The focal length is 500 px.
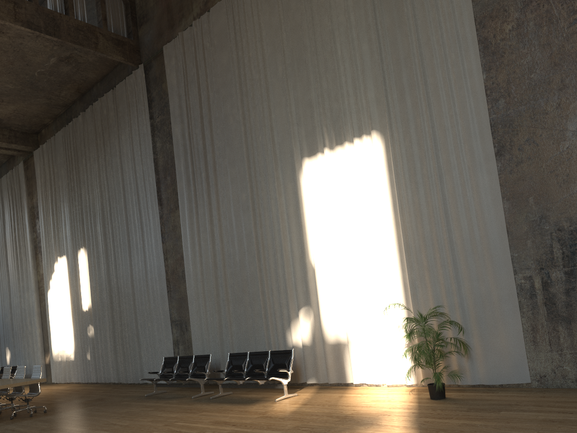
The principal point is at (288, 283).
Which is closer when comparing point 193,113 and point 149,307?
point 193,113

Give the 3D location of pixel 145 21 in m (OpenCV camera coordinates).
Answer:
(-3.93, -7.18, 13.56)

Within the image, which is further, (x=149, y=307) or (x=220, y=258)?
(x=149, y=307)

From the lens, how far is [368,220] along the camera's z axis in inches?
342

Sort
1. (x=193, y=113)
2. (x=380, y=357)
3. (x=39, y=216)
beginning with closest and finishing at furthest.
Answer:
(x=380, y=357)
(x=193, y=113)
(x=39, y=216)

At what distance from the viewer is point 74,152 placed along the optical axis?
16.3 meters

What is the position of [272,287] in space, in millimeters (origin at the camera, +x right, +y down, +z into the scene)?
(-334, 78, 10291)

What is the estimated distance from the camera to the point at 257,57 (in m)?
10.4

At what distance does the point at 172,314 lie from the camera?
13060 millimetres

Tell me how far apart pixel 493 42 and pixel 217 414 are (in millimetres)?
7093

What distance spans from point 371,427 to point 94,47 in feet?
39.3

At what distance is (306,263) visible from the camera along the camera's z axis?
9.64 metres

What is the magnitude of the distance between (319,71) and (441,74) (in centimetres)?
252

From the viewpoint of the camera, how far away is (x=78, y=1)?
511 inches

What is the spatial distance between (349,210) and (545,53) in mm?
3742

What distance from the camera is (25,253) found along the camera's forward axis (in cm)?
1938

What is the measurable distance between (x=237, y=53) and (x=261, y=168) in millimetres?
2703

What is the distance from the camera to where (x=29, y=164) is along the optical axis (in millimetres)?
19257

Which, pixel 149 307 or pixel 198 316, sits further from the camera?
pixel 149 307

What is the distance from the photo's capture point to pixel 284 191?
9970mm

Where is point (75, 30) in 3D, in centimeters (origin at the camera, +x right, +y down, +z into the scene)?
(-534, -634, 1243)

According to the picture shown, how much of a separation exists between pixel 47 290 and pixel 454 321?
1568cm

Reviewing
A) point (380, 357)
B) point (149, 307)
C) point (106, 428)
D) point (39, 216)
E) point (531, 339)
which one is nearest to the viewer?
point (531, 339)
